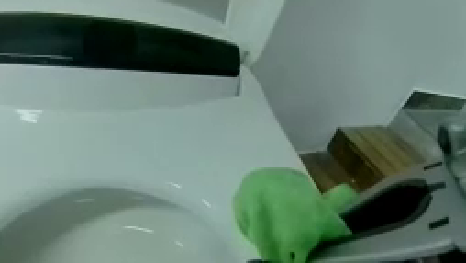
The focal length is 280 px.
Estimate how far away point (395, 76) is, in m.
0.926
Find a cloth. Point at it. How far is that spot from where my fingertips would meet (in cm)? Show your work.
Where the fingertips would meet: pixel (275, 251), depth ≈ 11.0 cm
Cloth: pixel (281, 212), depth ≈ 16.4 cm
Forward = object depth - fingertip depth = 16.4 - 11.0 = 5.4 cm
Right of the fingertips ≈ 0.7 cm
Down from the fingertips ≈ 0.0 cm
Distance = √(forward² + right² + down²) = √(5.4² + 0.7² + 0.0²) = 5.4 cm
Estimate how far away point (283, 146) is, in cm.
29.0
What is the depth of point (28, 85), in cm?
18.7
